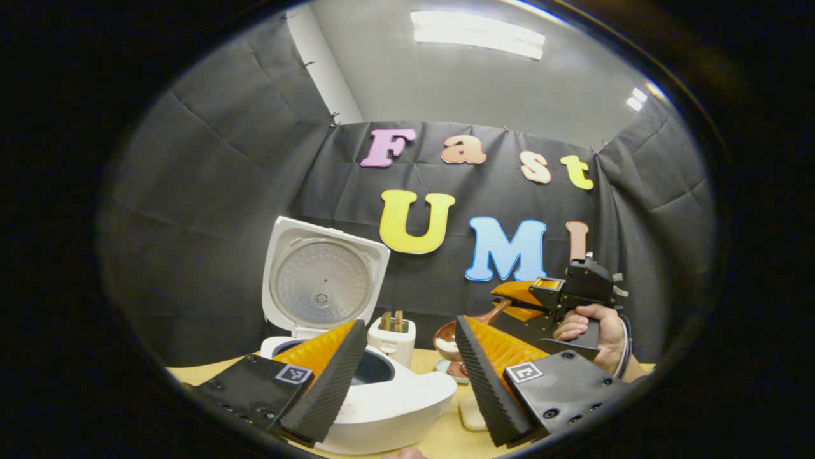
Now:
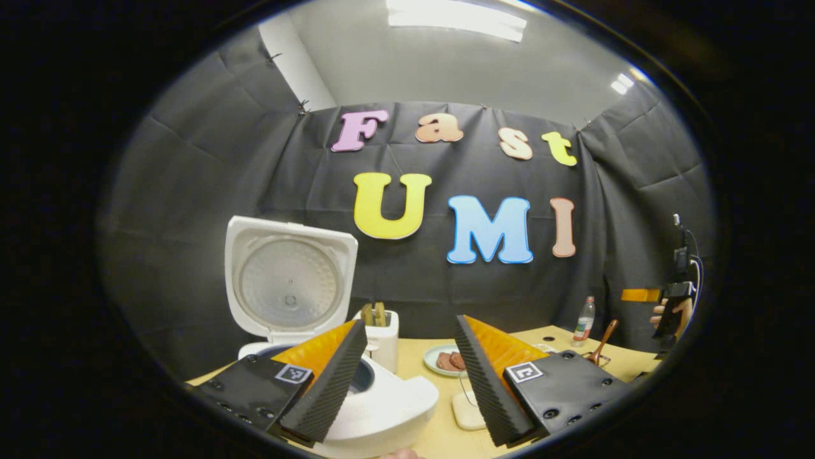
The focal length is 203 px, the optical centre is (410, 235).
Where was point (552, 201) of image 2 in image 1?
[568, 224]
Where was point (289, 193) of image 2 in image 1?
[318, 203]
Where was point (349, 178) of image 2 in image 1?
[377, 194]
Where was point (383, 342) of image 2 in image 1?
[400, 346]
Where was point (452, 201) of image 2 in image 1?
[473, 222]
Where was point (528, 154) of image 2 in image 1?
[547, 178]
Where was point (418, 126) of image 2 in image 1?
[443, 147]
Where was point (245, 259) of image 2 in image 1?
[285, 256]
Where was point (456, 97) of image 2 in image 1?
[480, 117]
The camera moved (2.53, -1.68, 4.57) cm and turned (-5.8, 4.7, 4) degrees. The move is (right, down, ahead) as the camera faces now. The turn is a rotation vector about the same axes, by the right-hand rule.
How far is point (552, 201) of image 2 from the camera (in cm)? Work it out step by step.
Match in image 1: (568, 224)
Lens distortion: too large to triangulate
Depth by eye ≈ 79.6 cm
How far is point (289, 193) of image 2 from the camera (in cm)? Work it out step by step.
Match in image 1: (318, 203)
Lens distortion: too large to triangulate
Depth by eye ≈ 86.7 cm
